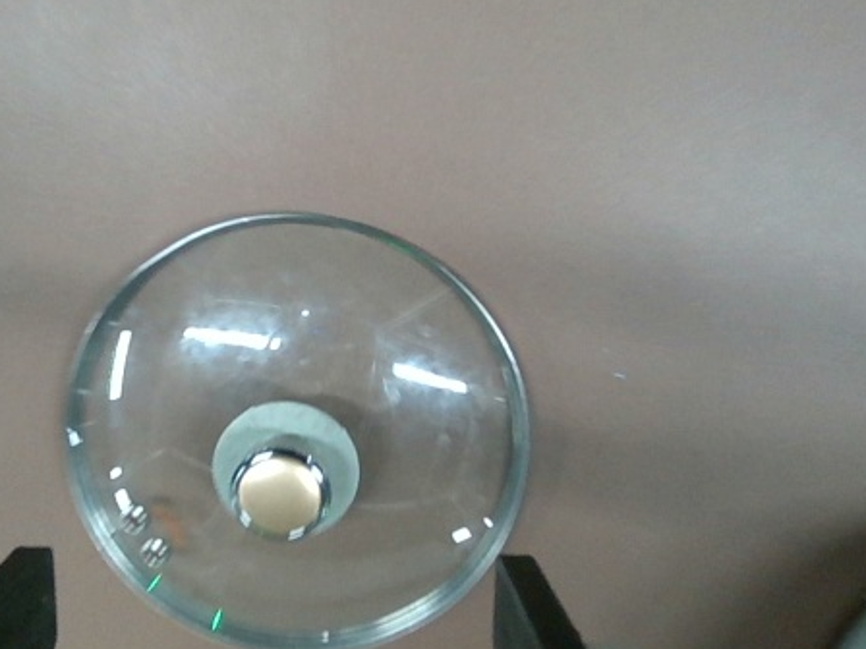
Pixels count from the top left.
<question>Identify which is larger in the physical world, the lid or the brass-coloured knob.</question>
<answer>the lid</answer>
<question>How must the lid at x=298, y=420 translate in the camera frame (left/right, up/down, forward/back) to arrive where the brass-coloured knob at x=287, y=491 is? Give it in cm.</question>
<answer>left: 0.5 cm, then down: 3.0 cm, then back: 1.6 cm</answer>
